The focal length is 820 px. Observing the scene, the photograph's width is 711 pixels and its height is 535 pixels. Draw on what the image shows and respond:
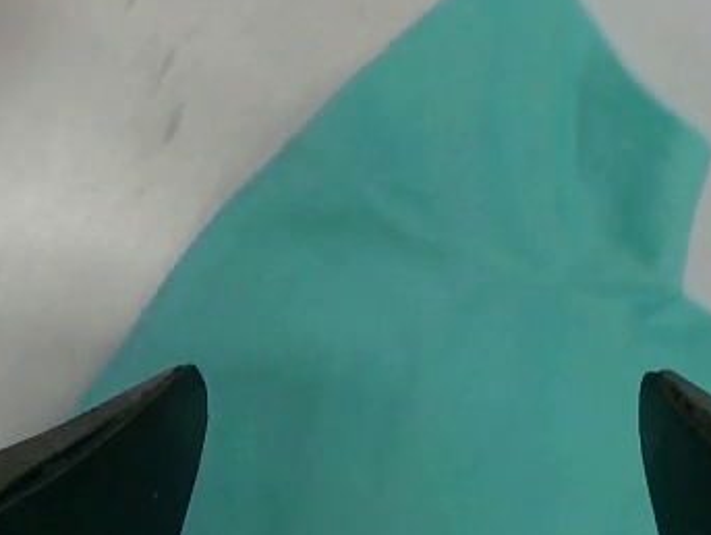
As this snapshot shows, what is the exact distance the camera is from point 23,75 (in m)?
0.270

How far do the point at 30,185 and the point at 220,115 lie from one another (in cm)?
6.5

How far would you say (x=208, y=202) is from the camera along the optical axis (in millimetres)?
287

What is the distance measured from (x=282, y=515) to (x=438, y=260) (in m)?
0.110

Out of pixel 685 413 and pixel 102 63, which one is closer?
pixel 685 413

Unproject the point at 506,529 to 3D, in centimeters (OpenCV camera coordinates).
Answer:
(6.1, 10.6, 32.1)

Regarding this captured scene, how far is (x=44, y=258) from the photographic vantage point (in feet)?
0.889

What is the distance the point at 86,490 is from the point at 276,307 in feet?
0.622

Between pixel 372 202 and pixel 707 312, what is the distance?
16.9 centimetres

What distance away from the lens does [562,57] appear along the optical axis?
0.335 meters

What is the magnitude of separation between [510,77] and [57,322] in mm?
191

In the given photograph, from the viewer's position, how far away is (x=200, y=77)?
0.943ft

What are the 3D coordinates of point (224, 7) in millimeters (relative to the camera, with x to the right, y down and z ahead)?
(-44, -90, 291)

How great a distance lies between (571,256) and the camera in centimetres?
33.4

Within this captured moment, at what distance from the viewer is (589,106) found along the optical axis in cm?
33.8

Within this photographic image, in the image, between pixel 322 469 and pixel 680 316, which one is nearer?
pixel 322 469

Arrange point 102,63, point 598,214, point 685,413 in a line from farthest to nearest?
point 598,214 → point 102,63 → point 685,413

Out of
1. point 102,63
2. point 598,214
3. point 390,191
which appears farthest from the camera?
point 598,214

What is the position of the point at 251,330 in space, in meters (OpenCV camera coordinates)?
(-0.035, 0.022, 0.291)

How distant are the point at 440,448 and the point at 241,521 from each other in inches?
3.10

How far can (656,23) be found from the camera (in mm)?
351

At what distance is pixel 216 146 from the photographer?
0.948ft

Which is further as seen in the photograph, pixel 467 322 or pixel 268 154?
pixel 467 322
